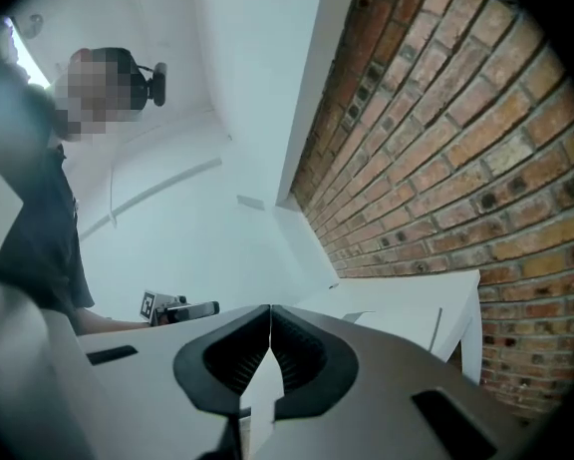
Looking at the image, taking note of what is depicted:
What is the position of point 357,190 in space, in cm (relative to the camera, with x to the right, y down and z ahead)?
(27.2, -15.3, 55.3)

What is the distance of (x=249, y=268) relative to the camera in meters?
1.058

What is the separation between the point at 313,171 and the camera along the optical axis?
755 millimetres

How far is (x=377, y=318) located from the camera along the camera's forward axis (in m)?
0.357

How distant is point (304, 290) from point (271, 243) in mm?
424

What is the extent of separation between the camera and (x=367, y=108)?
0.354 metres

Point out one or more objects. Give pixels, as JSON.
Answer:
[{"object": "brick wall", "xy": [454, 133]}]

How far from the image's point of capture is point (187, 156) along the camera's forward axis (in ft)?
4.042

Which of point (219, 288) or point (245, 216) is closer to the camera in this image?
point (219, 288)

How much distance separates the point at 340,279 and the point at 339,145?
2.520ft

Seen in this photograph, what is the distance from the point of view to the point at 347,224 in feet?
2.271

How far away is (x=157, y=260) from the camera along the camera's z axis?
932 millimetres

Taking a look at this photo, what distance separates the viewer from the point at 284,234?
1037 millimetres

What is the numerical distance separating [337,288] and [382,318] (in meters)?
0.467

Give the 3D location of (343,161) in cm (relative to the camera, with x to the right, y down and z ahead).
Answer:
(22.3, -26.8, 55.1)

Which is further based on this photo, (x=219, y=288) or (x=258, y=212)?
(x=258, y=212)

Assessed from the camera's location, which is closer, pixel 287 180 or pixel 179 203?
pixel 287 180

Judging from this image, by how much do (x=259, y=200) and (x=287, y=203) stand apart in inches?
8.24
